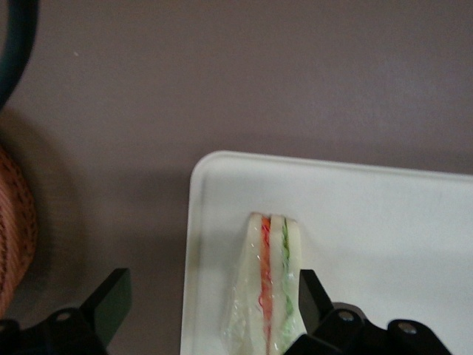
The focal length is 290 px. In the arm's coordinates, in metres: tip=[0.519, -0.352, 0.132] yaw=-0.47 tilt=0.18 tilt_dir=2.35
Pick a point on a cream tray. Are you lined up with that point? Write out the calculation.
Cream tray: at (383, 221)
Going straight down, the gripper lands at: (246, 219)
Gap right in the picture: about 0.130 m
Gap up in the picture: about 0.001 m
Picture right, in the arm's axes = (cos(yaw), sin(yaw)) = (cos(-0.47), sin(-0.47)) = (0.892, -0.453)
Picture up, in the arm's axes = (-sin(yaw), cos(yaw)) = (0.453, 0.892)
Move = gap right * picture right + gap up * picture up = 0.130 * (0.892, -0.453) + 0.001 * (0.453, 0.892) = (0.116, -0.058) m
Target = tip + move = (0.519, -0.352) + (0.116, -0.058) = (0.635, -0.410) m
Distance to move = sqrt(0.116^2 + (-0.058)^2) = 0.130 m
Lined up (within 0.02 m)? 0.130 >= 0.02, so no
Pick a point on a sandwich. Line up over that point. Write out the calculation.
Sandwich: at (270, 296)
Going straight down, the gripper lands at: (246, 219)
Gap right in the picture: about 0.025 m
Gap up in the picture: about -0.071 m
Picture right, in the arm's axes = (cos(yaw), sin(yaw)) = (cos(-0.47), sin(-0.47)) = (0.892, -0.453)
Picture up, in the arm's axes = (-sin(yaw), cos(yaw)) = (0.453, 0.892)
Move = gap right * picture right + gap up * picture up = 0.025 * (0.892, -0.453) + (-0.071) * (0.453, 0.892) = (-0.010, -0.075) m
Target = tip + move = (0.519, -0.352) + (-0.010, -0.075) = (0.509, -0.427) m
Distance to move = sqrt((-0.010)^2 + (-0.075)^2) = 0.076 m
Already lined up (within 0.02 m)? 0.076 >= 0.02, so no
